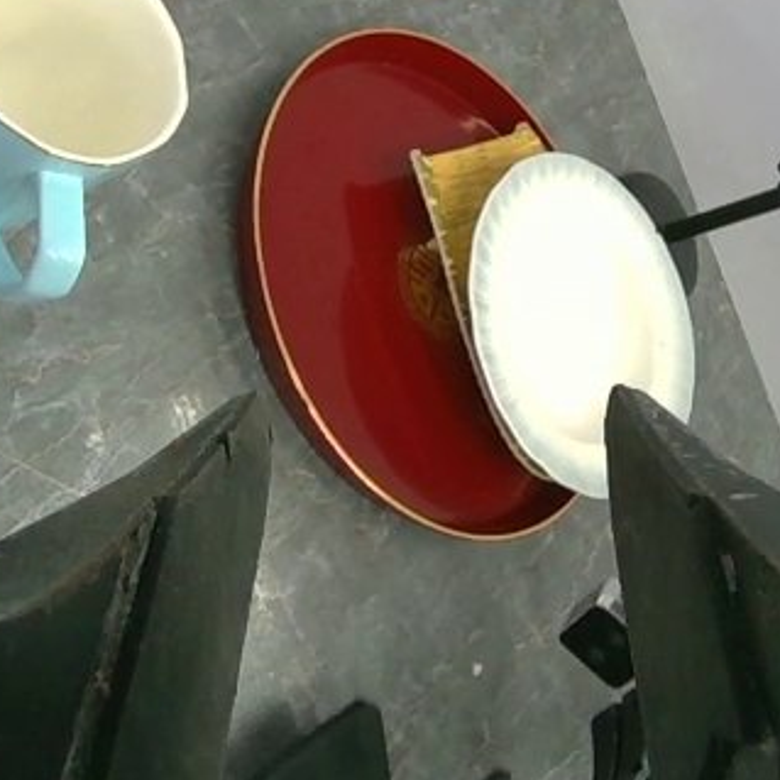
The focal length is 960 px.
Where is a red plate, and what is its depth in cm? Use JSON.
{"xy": [348, 304], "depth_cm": 51.2}
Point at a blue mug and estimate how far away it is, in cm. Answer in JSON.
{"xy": [33, 74], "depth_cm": 35.3}
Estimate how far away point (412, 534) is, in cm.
50.6
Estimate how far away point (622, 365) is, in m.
0.619
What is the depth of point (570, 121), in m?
0.744
